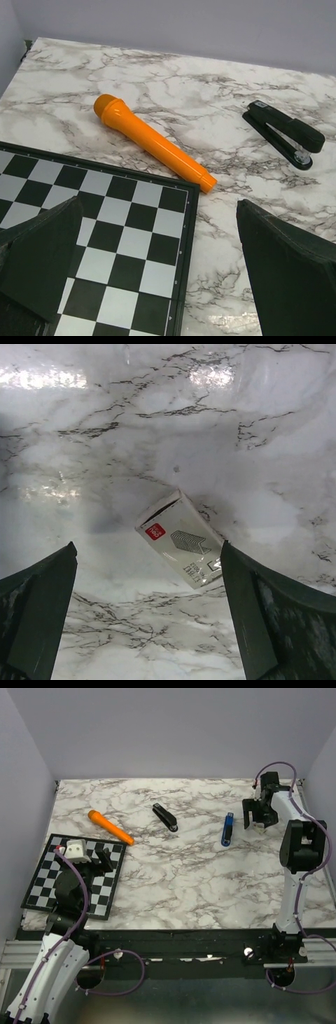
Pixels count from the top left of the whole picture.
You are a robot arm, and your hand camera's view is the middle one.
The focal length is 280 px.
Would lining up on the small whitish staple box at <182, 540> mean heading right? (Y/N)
Y.
